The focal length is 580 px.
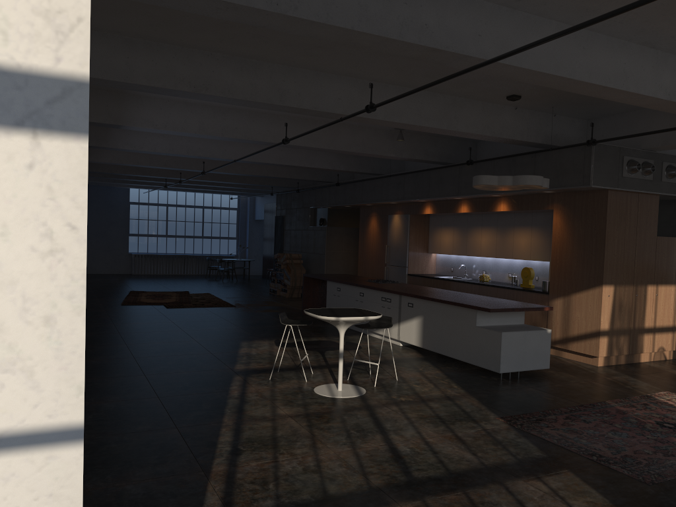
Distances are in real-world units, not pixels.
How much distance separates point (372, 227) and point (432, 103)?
709 centimetres

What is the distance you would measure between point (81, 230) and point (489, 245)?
37.1ft

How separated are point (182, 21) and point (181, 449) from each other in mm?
4170

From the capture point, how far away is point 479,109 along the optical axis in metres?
8.79

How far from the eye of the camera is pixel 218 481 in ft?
14.2

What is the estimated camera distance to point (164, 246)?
986 inches

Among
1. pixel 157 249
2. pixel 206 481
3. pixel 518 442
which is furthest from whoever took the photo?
pixel 157 249

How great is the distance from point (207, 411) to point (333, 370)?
7.91ft

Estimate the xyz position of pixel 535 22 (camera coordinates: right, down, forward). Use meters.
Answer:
(1.61, -2.27, 5.46)

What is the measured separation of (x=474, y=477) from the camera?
456 centimetres

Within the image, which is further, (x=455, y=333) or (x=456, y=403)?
(x=455, y=333)

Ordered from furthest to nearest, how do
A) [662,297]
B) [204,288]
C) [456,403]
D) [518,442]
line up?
[204,288] > [662,297] > [456,403] > [518,442]

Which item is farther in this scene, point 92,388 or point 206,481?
point 92,388

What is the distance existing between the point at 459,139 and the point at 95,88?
6.92 metres

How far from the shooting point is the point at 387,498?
163 inches

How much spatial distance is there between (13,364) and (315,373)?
22.4ft

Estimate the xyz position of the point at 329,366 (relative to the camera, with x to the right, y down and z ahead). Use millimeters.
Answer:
(-478, 1424, 8287)

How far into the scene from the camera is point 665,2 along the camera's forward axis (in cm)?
507

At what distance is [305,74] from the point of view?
24.5 ft

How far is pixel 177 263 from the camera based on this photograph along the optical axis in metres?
25.0

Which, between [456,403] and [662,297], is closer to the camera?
[456,403]

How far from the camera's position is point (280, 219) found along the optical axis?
20021 mm

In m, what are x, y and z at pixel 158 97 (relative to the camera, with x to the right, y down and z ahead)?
(-3.28, -2.70, 9.36)
